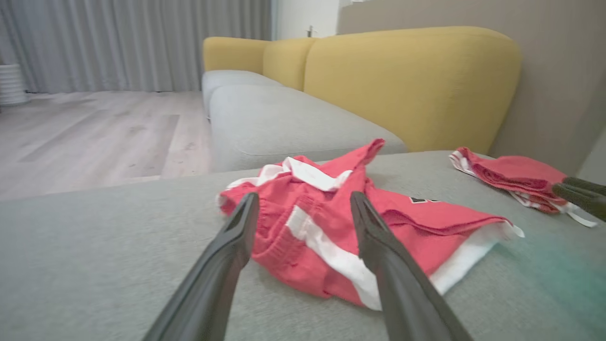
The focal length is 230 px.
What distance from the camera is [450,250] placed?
0.215 m

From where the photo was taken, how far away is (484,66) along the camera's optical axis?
2.000 feet

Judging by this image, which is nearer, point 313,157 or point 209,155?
point 313,157

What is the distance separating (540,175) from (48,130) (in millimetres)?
2391

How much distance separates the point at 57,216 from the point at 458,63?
0.868 meters

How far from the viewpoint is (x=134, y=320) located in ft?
0.496

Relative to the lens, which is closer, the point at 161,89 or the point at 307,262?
the point at 307,262

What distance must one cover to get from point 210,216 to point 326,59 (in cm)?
124.5

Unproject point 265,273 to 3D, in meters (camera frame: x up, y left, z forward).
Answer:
(-0.076, 0.031, 0.191)

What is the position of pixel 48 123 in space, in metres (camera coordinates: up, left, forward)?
(0.425, 1.867, 1.595)

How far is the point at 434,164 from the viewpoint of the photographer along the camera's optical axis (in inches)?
17.61

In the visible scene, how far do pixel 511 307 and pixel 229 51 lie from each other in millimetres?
2740

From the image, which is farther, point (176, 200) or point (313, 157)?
point (313, 157)

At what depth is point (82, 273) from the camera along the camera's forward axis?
0.179 metres

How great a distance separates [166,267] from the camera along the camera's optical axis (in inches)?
7.50

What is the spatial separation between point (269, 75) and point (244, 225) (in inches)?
95.85

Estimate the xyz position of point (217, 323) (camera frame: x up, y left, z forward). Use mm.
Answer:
(-38, 23, 61)

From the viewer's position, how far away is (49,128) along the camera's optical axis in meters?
1.515

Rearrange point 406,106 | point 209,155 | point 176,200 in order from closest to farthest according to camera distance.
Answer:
point 176,200 → point 406,106 → point 209,155

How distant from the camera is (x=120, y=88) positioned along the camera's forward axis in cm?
281.2

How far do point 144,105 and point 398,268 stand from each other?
2784 mm

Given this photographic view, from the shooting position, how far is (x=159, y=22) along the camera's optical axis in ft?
8.671

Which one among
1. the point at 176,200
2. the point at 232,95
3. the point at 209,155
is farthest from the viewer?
the point at 209,155
